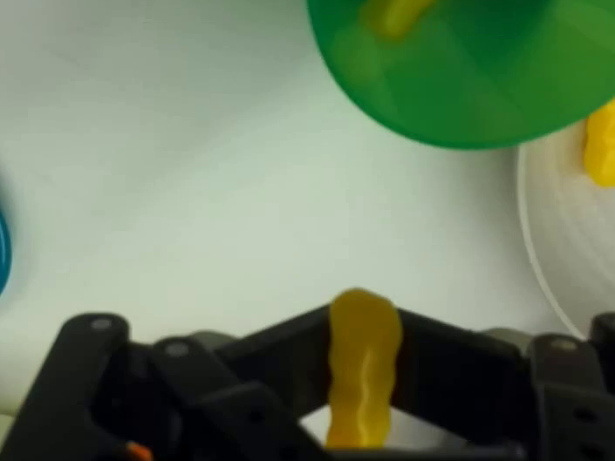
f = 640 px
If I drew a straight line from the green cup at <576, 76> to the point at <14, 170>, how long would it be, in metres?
about 0.177 metres
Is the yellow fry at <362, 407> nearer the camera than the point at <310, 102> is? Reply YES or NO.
YES
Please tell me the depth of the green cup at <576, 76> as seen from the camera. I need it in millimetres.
about 153 millimetres
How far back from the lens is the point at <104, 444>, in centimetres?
about 9.2 centimetres
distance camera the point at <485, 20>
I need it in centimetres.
about 17.7 centimetres
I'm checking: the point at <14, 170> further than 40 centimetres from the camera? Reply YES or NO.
NO
